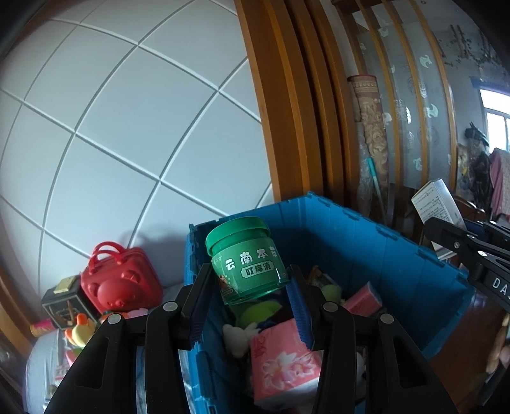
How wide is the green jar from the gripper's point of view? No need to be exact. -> Approximately 36 mm.
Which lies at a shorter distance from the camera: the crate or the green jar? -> The green jar.
